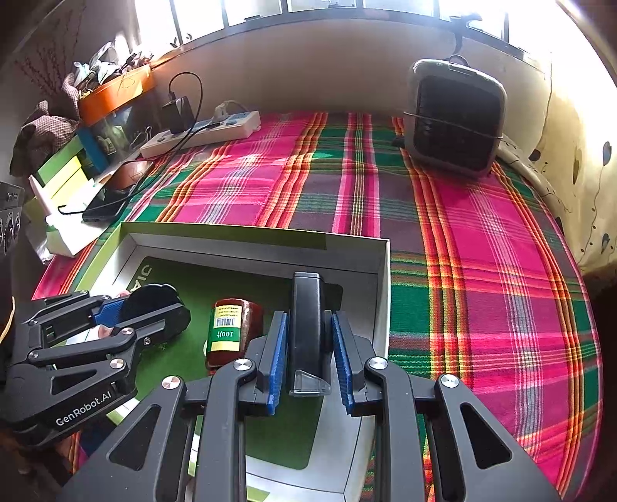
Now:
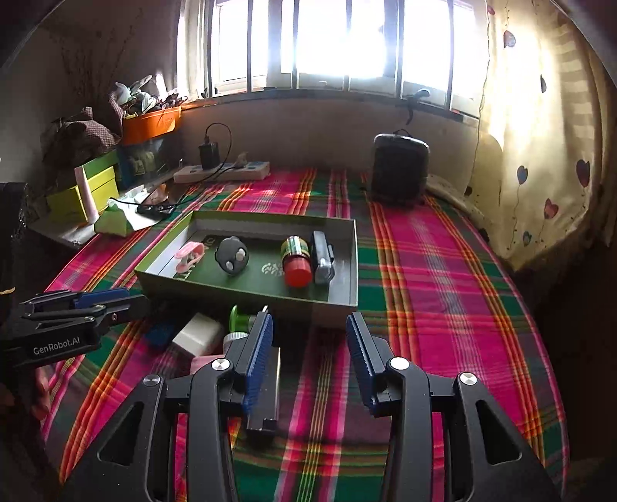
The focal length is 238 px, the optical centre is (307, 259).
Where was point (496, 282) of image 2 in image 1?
[584, 342]
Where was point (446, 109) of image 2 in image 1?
[505, 41]
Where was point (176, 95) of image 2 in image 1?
[138, 55]
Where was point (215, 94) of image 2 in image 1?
[187, 39]
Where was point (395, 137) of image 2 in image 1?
[449, 65]
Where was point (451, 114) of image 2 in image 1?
[511, 48]
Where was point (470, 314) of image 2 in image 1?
[544, 425]
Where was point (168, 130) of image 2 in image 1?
[135, 95]
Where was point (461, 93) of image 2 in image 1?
[520, 26]
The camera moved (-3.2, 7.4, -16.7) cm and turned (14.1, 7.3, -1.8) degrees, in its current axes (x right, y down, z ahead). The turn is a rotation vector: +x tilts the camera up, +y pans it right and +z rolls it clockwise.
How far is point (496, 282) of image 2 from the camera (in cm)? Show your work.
Match in image 1: (584, 342)
Lens distortion: too large to triangulate
Estimated depth ≈ 26.1 cm
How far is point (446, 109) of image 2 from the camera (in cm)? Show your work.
Match in image 1: (505, 41)
Lens distortion: too large to triangulate
Estimated depth ≈ 45.6 cm
